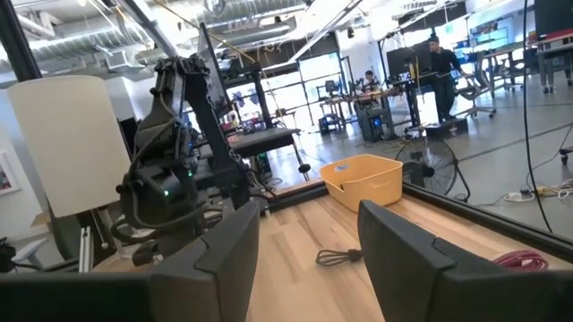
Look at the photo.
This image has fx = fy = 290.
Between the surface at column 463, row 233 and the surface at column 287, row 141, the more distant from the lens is the surface at column 287, row 141.
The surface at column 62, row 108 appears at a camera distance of 50 cm.
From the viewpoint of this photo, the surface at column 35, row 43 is 390 cm away.
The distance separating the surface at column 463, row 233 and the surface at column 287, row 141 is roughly 94 cm.
